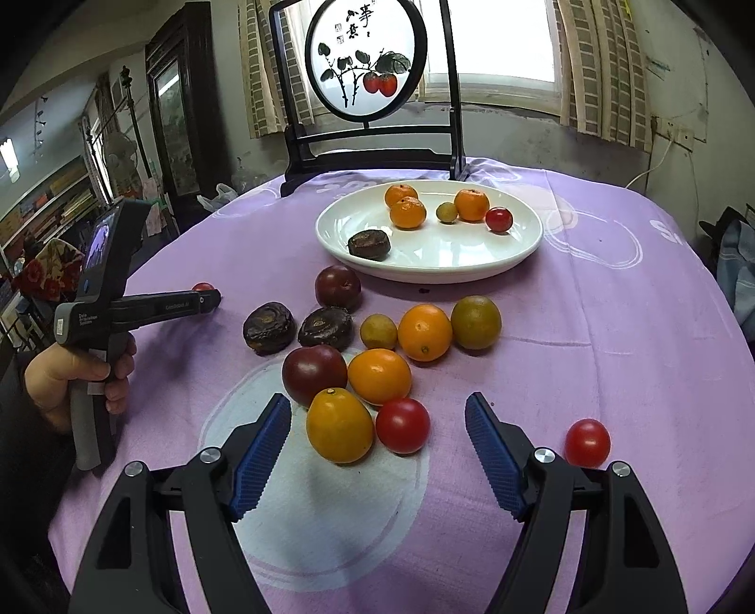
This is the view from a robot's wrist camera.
- Suppose the camera were aimed squarely at the worktop at pixel [613, 331]. Which way, left or right, should it pan to center the red cherry tomato at pixel [402, 425]?
- Left.
- If this photo were flipped horizontally, which side of the red cherry tomato at pixel [402, 425] would the worktop at pixel [613, 331] appear on, left or right?
- Left.
- Cropping away the upper part of the picture bit by bit, which of the yellow tomato at pixel [339, 424] or the worktop at pixel [613, 331] is the last to remain?
- The yellow tomato.
- With scissors working up from the picture's bottom, which of the worktop at pixel [613, 331] or the red cherry tomato at pixel [402, 425] do they reach first?
- The red cherry tomato.
